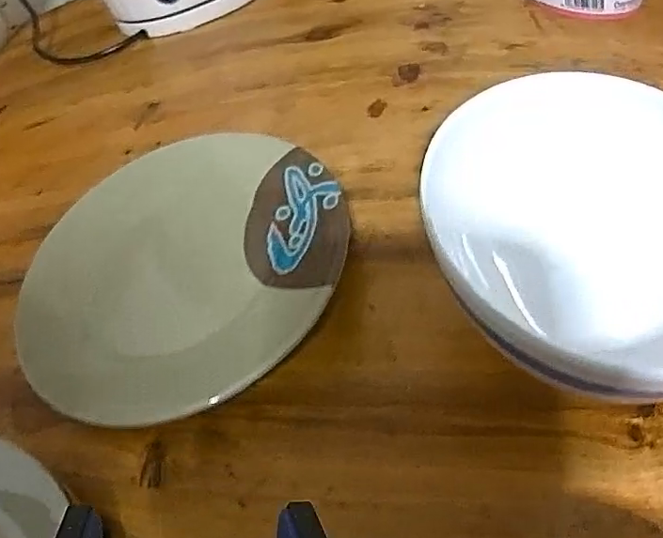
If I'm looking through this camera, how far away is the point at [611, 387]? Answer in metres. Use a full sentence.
The point at [611, 387] is at a depth of 0.122 m.

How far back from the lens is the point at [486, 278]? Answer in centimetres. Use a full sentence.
The camera sees the point at [486, 278] at a depth of 14.2 cm.

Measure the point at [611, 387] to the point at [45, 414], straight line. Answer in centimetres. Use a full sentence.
The direct distance between the point at [611, 387] and the point at [45, 414] works out to 21.1 cm.

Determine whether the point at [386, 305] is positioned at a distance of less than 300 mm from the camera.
Yep

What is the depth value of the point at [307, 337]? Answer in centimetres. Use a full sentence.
The point at [307, 337] appears at a camera distance of 21.2 cm.

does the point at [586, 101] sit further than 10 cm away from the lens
Yep

